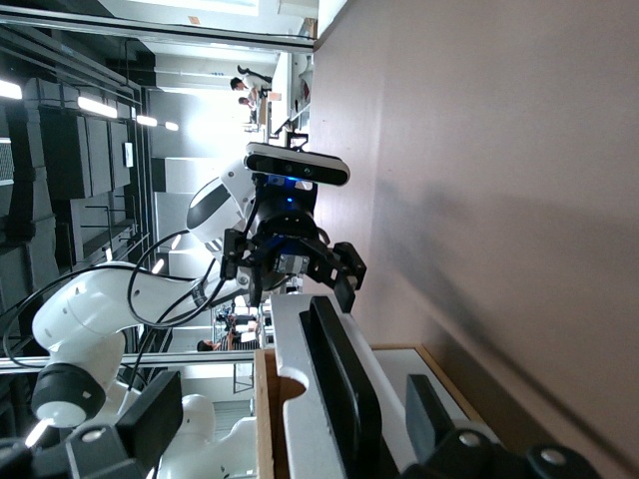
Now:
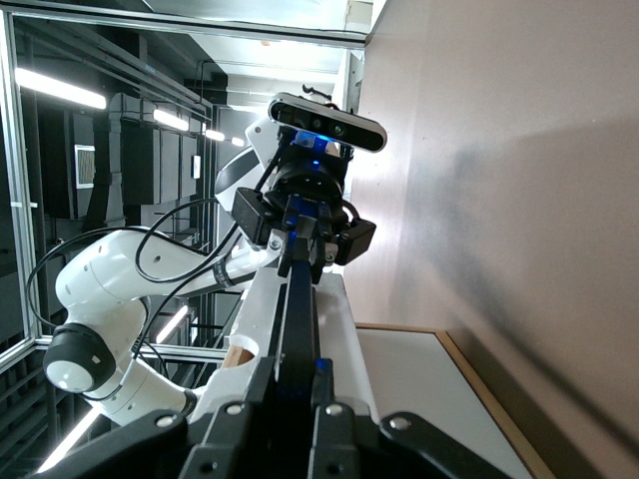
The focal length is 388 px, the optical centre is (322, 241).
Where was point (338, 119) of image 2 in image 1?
moved
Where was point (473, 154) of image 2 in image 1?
[442, 197]
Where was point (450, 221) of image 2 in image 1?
[422, 250]
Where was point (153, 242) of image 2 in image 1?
[136, 276]
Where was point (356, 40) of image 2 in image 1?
[304, 45]
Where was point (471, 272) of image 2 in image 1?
[446, 300]
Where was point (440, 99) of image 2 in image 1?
[404, 134]
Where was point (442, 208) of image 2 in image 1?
[413, 236]
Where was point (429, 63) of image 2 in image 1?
[390, 95]
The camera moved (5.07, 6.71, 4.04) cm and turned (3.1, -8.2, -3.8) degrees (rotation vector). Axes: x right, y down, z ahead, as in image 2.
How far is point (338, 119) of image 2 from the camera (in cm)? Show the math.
Match in image 1: it moved, so can't triangulate
Estimated depth ≈ 32.2 cm
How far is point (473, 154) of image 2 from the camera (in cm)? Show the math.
Match in image 1: (442, 197)
Lens distortion: small
Corrected for the turn = (442, 197) rotated by (-3.1, 8.2, 3.8) degrees = (508, 227)
Parallax in y = 227 − 154 = 73 px
Pixels from centre = 227 − 241 = -14 px
Depth = (focal length × move down − pixels from centre × move ahead) ÷ parallax = (388 × 6.71 − (-14) × 4.04) ÷ 73 = (2603.48 − (-56.56)) ÷ 73 = 2660.04 ÷ 73 = 36.4 cm
